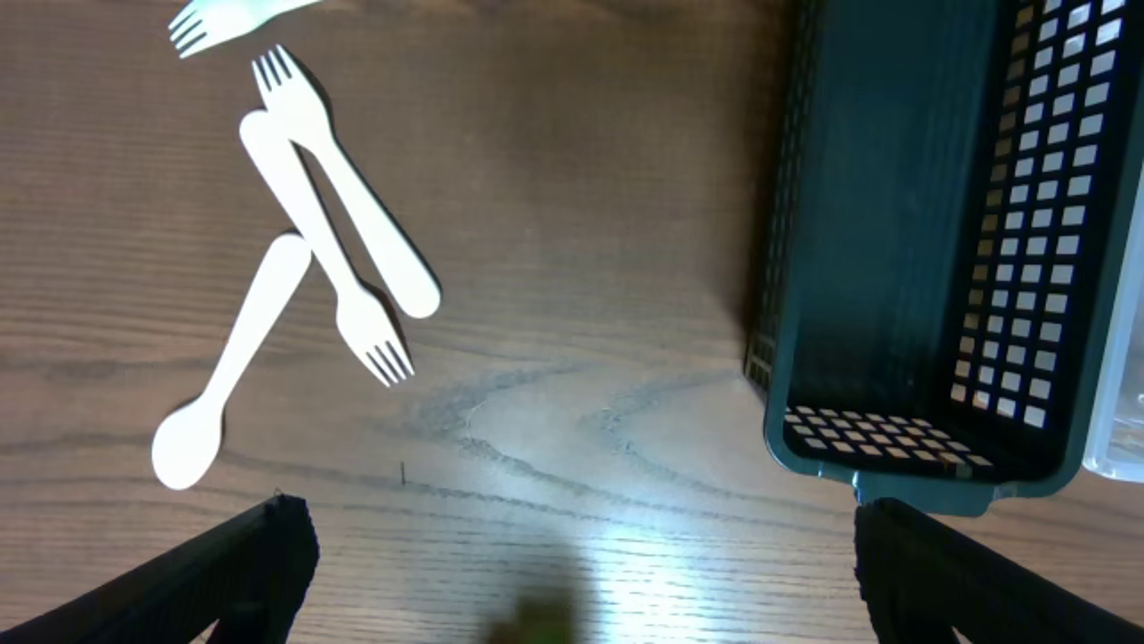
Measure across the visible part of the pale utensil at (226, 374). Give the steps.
Actual span ≈ 15.9 cm
Endpoints: (163, 481), (305, 244)
Span in the image = sqrt((305 - 163)^2 + (481 - 244)^2) = 276 px
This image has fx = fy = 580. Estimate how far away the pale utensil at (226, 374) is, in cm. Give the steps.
Distance = focal length * actual span / span in the image = 580 * 15.9 / 276 = 33.4 cm
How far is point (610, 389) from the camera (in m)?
0.318
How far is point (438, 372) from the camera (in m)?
0.318
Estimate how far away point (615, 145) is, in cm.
30.5
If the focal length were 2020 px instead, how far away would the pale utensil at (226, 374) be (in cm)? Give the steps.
Distance = focal length * actual span / span in the image = 2020 * 15.9 / 276 = 116.4 cm
